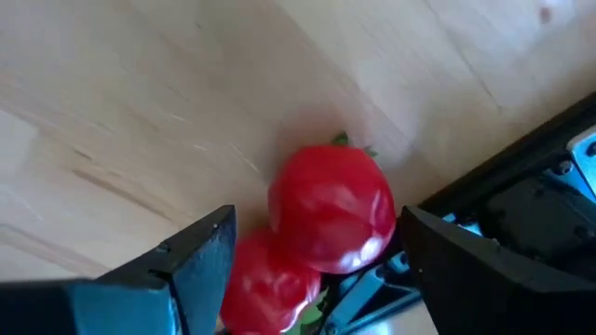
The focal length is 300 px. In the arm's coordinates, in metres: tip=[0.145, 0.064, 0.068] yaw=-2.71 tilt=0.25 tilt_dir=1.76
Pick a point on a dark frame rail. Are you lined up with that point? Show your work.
Dark frame rail: at (510, 158)
Spot straight below the gripper: (325, 152)
Offset right in the image ≈ 0.105 m
Offset up in the image ≈ -0.013 m
Image right, in the arm's axes = (cos(yaw), sin(yaw)) = (cos(-2.71), sin(-2.71)) = (-0.908, -0.418)
Image up, in the arm's axes = (-sin(yaw), cos(yaw)) = (0.418, -0.908)
Move = offset right × image right + offset up × image up = 0.105 × (-0.908, -0.418) + (-0.013) × (0.418, -0.908) = (-0.101, -0.032) m
Goal = tip + move = (0.145, 0.064) + (-0.101, -0.032) = (0.044, 0.032) m
Length of the move = √((-0.101)² + (-0.032)²) = 0.106 m
Lined up (within 0.02 m)? 0.106 ≥ 0.02, so no
